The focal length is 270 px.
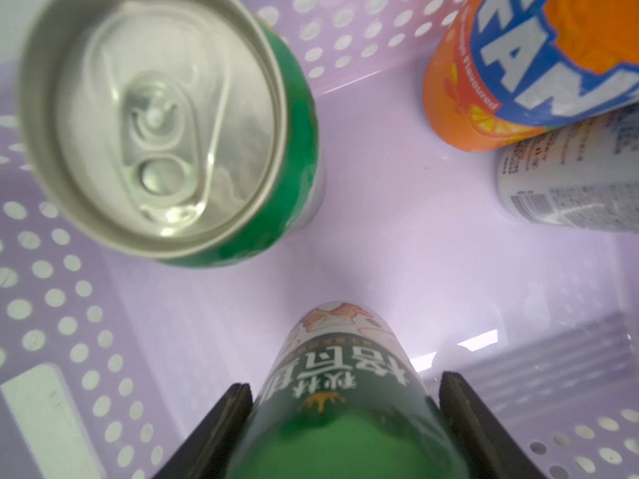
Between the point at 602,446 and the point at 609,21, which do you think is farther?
the point at 602,446

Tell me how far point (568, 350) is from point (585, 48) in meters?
0.183

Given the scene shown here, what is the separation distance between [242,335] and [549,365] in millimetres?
202

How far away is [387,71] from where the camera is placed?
0.508 feet

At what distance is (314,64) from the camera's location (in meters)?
0.131

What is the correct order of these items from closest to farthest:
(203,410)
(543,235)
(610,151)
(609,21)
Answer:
(609,21)
(610,151)
(543,235)
(203,410)

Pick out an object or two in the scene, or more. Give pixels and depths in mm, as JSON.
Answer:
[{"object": "upright dark green can", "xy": [341, 369], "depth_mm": 71}, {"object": "silver-topped green can", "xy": [165, 125], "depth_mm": 55}]

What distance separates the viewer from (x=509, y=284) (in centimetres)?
16.7

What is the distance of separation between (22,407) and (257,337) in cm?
10.4

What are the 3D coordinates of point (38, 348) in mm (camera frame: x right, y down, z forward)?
(-129, 47, 128)

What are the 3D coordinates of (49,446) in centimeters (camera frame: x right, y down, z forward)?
(-11.7, 8.4, 12.1)

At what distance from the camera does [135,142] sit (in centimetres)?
5.6

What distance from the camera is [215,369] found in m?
0.182

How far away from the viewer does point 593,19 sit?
60 mm

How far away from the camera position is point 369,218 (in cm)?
16.6

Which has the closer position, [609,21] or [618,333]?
[609,21]

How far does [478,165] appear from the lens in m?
0.160

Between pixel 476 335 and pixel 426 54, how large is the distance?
0.164 m
